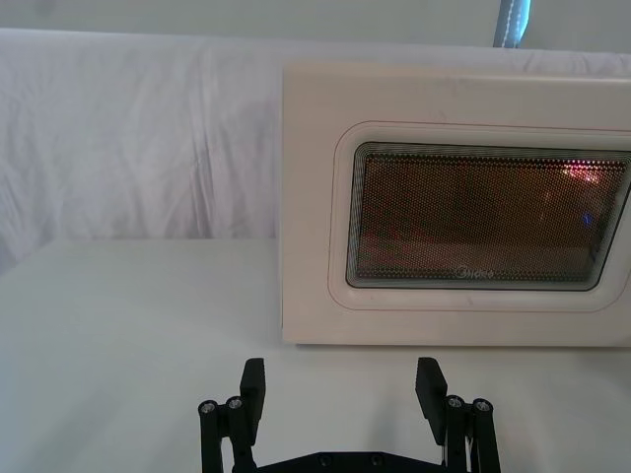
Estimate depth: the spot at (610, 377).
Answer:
The camera is separated from the spot at (610, 377) by 350 mm.
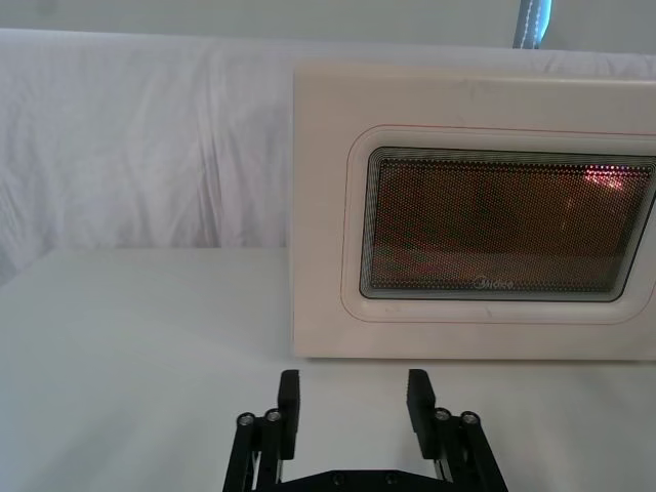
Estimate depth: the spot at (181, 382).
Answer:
The camera is separated from the spot at (181, 382) by 351 mm.
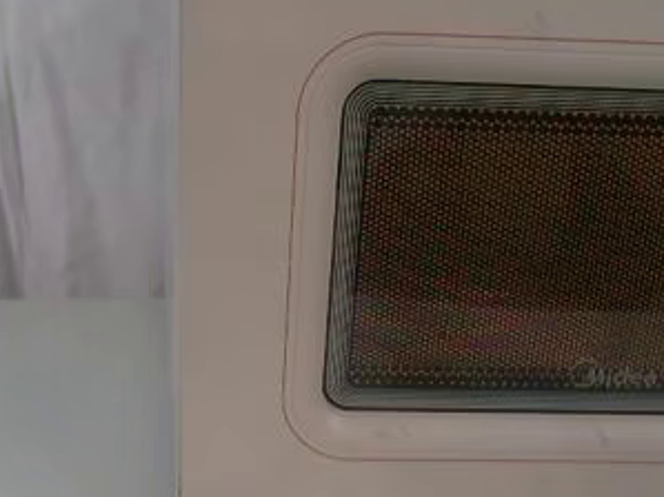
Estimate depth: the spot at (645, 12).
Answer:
The camera is separated from the spot at (645, 12) by 308 mm.
